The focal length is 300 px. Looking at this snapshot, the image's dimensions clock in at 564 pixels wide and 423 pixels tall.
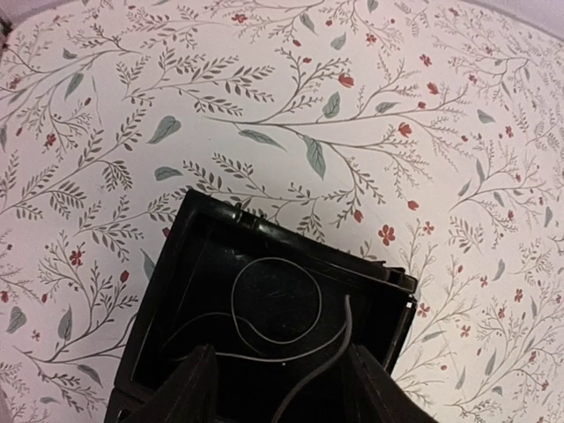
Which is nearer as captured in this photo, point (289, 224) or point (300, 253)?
point (300, 253)

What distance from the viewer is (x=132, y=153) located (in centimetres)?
22.9

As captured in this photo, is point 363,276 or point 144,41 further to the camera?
point 144,41

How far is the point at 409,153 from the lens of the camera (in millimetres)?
264

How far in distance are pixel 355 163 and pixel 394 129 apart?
0.188 ft

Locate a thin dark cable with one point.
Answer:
(348, 311)

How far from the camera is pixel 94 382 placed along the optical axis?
19.0 cm

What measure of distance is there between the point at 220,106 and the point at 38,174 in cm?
18.2

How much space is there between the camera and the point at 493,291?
25.4 cm

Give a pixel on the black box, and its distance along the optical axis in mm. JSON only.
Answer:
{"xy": [300, 240], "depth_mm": 155}

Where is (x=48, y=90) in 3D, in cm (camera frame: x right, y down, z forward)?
(-23.4, -11.8, 22.6)

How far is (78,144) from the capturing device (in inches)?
8.77

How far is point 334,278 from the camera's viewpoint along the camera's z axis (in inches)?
8.92

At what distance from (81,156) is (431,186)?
321mm

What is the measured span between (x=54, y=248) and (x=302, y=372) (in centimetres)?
23.0

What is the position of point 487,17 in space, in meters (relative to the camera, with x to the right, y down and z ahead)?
(0.339, -0.309, 0.339)

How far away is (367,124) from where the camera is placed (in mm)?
262

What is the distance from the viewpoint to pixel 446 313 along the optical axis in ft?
0.796
